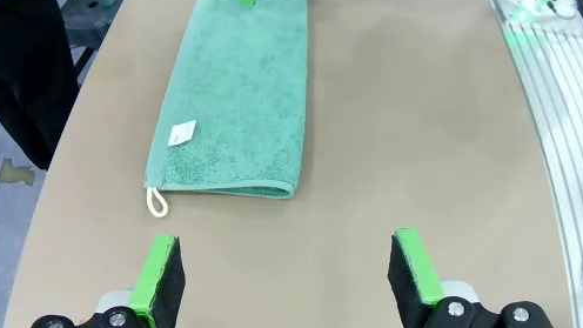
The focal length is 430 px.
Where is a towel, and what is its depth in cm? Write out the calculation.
Location: (235, 94)
Edge pixels: (167, 86), (305, 91)
Size in pixels = √((305 − 167)² + (91 − 86)²) = 138 px
True size ≈ 17.5 cm
Depth = focal length × true size / size in pixels = 430 × 17.5 / 138 = 54.5 cm
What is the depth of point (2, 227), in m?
1.336
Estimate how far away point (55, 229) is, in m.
0.417
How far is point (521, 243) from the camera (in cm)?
39.9
